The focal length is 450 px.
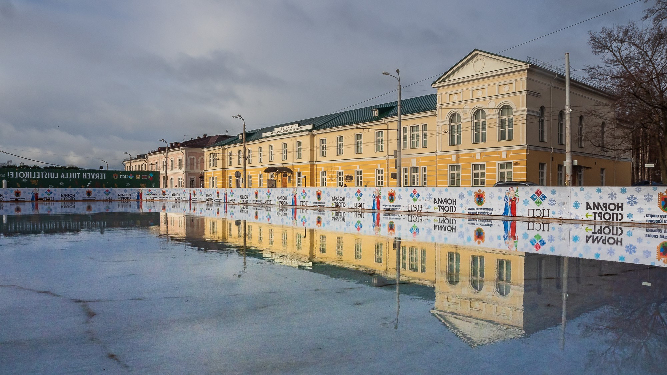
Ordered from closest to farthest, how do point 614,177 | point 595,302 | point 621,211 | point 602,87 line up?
point 595,302, point 621,211, point 602,87, point 614,177

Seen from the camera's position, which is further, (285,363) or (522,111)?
(522,111)

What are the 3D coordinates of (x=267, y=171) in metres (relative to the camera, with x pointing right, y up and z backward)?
(-8.55, 2.02, -57.75)

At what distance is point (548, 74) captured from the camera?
3434 cm

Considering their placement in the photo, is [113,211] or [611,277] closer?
[611,277]

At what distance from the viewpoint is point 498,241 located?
14.1 m

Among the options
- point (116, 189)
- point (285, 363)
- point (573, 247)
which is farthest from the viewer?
point (116, 189)

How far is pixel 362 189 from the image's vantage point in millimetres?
33875

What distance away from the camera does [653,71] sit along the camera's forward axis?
86.1 ft

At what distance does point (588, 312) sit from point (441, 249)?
6158 mm

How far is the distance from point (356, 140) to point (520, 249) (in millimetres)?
37191

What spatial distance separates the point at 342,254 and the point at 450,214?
688 inches

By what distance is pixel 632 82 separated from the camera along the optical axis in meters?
26.0

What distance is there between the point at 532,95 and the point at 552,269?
27.7 metres

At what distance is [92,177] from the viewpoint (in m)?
64.1

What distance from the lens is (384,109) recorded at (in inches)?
1875

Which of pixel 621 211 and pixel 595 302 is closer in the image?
pixel 595 302

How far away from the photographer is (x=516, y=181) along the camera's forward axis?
2852 cm

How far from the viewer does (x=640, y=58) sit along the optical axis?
26812 mm

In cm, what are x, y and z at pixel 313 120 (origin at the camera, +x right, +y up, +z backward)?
(-267, 881, -5909)

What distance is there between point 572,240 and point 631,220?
28.4 ft

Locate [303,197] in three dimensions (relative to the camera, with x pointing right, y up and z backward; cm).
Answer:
(-265, -92, -3972)

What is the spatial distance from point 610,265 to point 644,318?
451 centimetres
